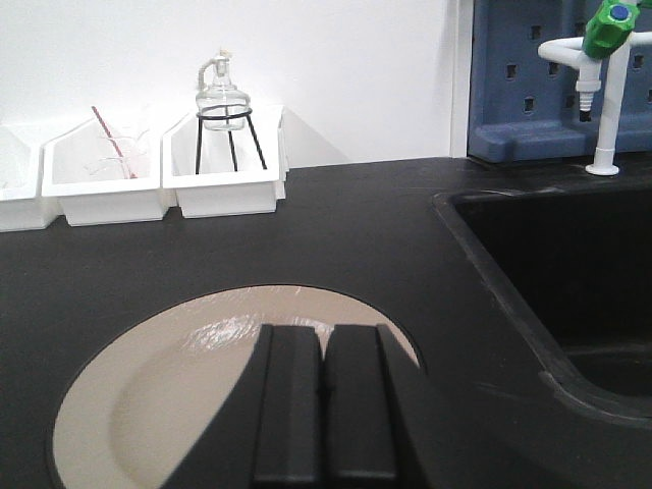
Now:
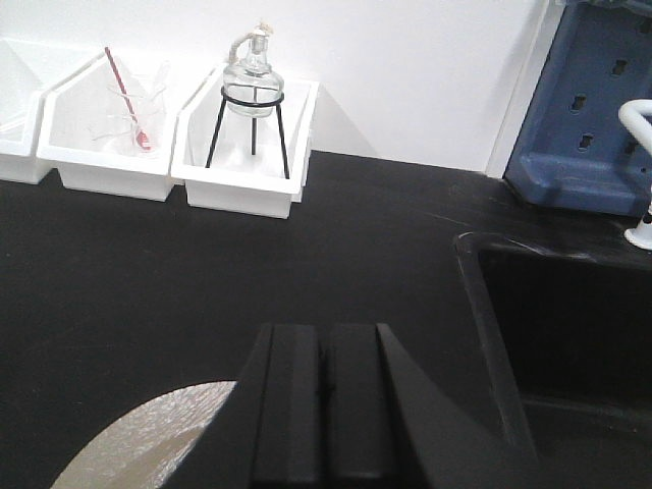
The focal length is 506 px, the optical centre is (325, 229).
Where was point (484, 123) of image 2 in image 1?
[436, 110]
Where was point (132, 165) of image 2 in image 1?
[128, 186]
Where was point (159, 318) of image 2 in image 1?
[169, 289]
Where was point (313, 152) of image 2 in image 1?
[291, 169]
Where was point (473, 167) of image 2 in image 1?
[438, 153]
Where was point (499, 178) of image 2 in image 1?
[464, 157]
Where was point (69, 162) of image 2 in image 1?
[71, 195]
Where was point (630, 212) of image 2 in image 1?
[584, 151]
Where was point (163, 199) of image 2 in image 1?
[160, 217]
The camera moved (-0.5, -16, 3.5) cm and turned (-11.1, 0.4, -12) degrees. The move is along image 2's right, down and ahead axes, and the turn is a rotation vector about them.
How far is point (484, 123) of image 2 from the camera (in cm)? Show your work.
In image 1: (436, 110)
Lens distortion: small
Without the rotation = (436, 110) rotated by (11.1, -0.4, 12) degrees = (473, 29)
Shift in y = 29 - 123 = -94 px
Pixels from centre = 29 - 229 = -200 px
Depth = (focal length * move down - pixels from centre * move ahead) / shift = (506 * (-16) - (-200) * 3.5) / (-94) = (-8096 - (-700)) / (-94) = -7396 / (-94) = 78.7 cm
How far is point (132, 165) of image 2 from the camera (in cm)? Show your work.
In image 1: (128, 186)
Lens distortion: small
Without the rotation = (128, 186) rotated by (11.1, -0.4, 12) degrees = (140, 42)
Shift in y = 42 - 165 = -123 px
Pixels from centre = 42 - 229 = -187 px
Depth = (focal length * move down - pixels from centre * move ahead) / shift = (506 * (-16) - (-187) * 3.5) / (-123) = (-8096 - (-654.5)) / (-123) = -7441.5 / (-123) = 60.5 cm
